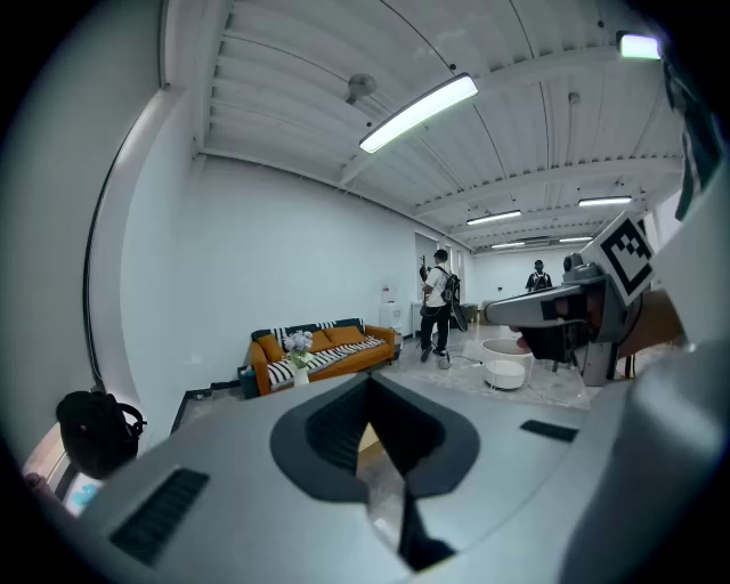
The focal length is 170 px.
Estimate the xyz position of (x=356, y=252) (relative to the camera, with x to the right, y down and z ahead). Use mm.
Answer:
(-137, -629, 2644)

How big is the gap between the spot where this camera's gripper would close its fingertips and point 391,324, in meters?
2.705

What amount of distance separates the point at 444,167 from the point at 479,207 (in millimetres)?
1676

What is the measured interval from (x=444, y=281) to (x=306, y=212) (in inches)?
86.04

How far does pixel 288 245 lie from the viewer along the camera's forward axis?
1.981m

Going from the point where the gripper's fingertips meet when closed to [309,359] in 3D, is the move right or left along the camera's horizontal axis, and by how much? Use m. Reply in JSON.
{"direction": "left", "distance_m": 0.303}

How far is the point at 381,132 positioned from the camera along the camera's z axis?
1.156 metres

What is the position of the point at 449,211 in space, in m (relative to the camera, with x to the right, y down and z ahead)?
(1.904, -1.829, 3.433)

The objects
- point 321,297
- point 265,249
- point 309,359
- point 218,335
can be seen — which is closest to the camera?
point 309,359

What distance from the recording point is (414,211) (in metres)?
3.352

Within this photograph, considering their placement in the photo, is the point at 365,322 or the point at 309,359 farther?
the point at 365,322

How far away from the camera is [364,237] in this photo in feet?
9.010

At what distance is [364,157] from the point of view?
1757 millimetres

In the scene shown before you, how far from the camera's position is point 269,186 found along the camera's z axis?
5.838ft

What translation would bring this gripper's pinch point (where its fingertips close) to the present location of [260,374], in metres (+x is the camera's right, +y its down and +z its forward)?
(-0.875, 0.628, 1.112)

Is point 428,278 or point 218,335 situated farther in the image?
point 428,278

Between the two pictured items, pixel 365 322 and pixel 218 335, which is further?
pixel 365 322

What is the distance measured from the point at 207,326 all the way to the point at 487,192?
13.963 ft

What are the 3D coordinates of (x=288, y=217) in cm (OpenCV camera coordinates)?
(-97.2, -95.3, 196.0)

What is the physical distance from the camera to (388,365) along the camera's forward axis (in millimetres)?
2301

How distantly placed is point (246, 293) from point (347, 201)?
1.979 meters

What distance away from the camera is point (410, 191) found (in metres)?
2.769

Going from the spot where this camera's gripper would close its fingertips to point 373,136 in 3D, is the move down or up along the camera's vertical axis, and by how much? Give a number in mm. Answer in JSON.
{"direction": "up", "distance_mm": 1441}

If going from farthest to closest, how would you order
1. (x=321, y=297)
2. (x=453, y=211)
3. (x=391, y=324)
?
(x=453, y=211) → (x=391, y=324) → (x=321, y=297)

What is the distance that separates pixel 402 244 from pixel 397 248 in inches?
6.76

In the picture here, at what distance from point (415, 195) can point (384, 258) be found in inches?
53.10

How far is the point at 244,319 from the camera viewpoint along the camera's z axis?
1667 millimetres
